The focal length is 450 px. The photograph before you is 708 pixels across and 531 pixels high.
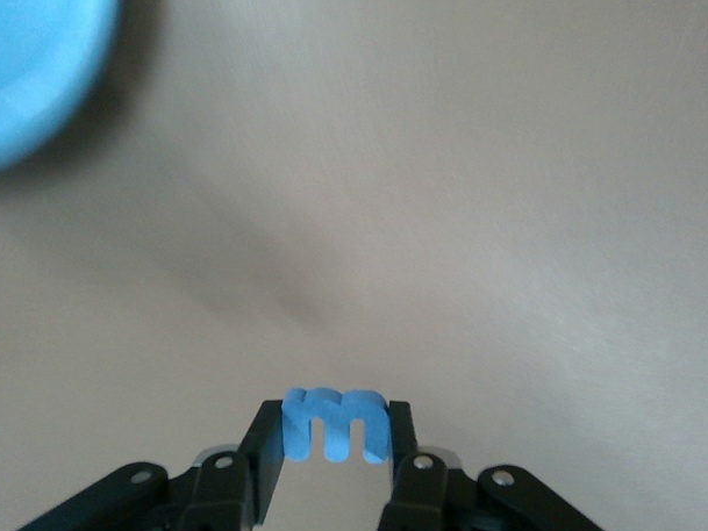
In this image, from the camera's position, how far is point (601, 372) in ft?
0.788

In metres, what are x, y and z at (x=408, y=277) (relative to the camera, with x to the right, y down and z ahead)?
(0.028, 0.006, 0.234)

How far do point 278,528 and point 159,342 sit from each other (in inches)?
5.12

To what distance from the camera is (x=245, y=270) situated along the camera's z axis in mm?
236

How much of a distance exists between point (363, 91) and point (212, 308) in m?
0.136

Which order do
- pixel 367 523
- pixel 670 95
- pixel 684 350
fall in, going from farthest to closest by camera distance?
1. pixel 367 523
2. pixel 684 350
3. pixel 670 95

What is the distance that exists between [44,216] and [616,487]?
0.347m

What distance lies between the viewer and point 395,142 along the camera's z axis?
0.731ft

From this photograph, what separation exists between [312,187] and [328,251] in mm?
33

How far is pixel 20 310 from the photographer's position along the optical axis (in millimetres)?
244

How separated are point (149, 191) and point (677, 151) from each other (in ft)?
0.869

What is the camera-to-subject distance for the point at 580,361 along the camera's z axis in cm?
24.0

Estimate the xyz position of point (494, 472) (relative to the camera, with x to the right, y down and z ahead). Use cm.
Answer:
(3.5, 5.1, 11.0)

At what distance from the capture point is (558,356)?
239 millimetres

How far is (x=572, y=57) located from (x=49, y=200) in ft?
0.884

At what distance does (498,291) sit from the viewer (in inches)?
9.22

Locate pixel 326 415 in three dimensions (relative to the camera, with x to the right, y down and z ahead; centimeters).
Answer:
(-0.9, 5.0, 14.9)

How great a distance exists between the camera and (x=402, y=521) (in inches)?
3.42

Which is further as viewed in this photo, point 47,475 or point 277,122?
point 47,475

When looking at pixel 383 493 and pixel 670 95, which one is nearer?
pixel 670 95

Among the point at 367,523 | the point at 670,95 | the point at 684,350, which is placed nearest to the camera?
the point at 670,95

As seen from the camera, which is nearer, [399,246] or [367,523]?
[399,246]

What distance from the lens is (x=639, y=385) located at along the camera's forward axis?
9.49 inches
